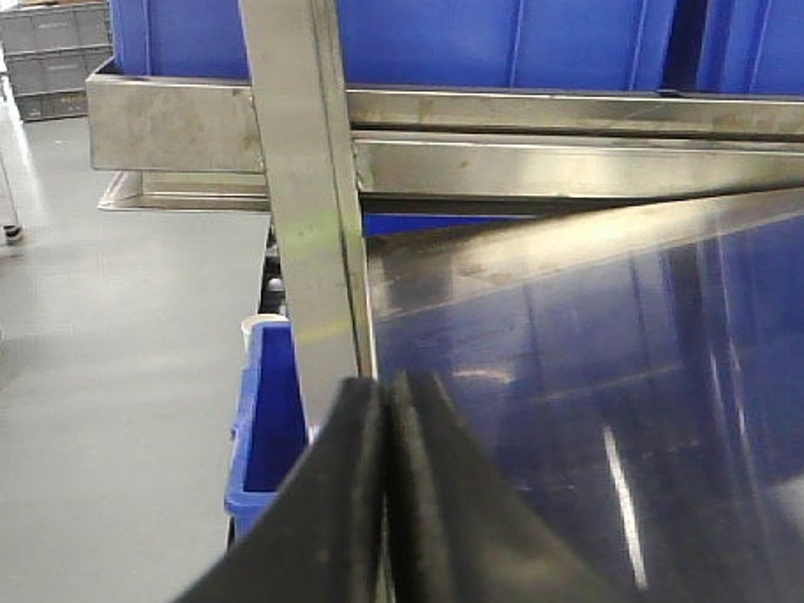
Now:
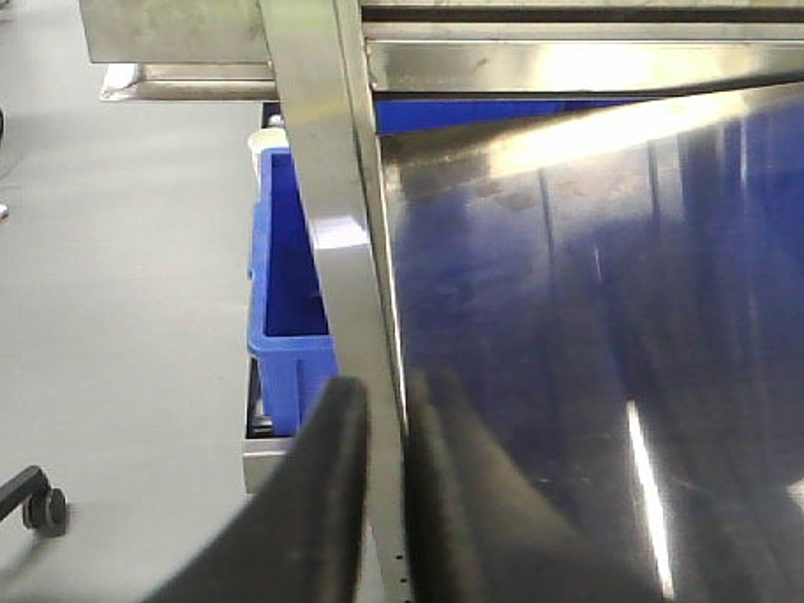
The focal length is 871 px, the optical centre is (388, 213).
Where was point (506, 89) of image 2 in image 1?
[488, 192]
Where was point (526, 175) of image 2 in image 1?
[508, 260]
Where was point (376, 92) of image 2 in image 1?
[362, 194]
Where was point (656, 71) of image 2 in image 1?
[630, 181]
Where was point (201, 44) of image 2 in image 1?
[198, 154]
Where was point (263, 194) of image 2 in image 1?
[252, 362]
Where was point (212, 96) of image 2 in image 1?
[205, 206]
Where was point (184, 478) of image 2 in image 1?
out of view
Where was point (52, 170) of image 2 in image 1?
[41, 388]
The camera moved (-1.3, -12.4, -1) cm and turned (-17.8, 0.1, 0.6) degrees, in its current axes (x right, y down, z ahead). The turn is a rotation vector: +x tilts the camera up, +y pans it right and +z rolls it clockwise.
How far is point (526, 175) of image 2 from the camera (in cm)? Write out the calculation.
Same point in image 1: (508, 260)
Lens distortion: small
Corrected for the turn = (508, 260) rotated by (17.8, -0.1, -0.6) degrees = (509, -17)
Disparity in y = -17 - 175 = -192 px
Pixels from centre = -17 - 213 = -230 px
Depth = (focal length * move down - pixels from centre * move ahead) / disparity = (871 * (-12.4) - (-230) * (-1)) / (-192) = (-10800.4 - 230) / (-192) = -11030.4 / (-192) = 57.4 cm
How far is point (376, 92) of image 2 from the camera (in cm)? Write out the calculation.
Same point in image 1: (362, 194)
Lens distortion: small
Corrected for the turn = (362, 194) rotated by (17.8, -0.1, -0.6) degrees = (357, -87)
Disparity in y = -87 - 92 = -179 px
Pixels from centre = -87 - 213 = -300 px
Depth = (focal length * move down - pixels from centre * move ahead) / disparity = (871 * (-12.4) - (-300) * (-1)) / (-179) = (-10800.4 - 300) / (-179) = -11100.4 / (-179) = 62.0 cm
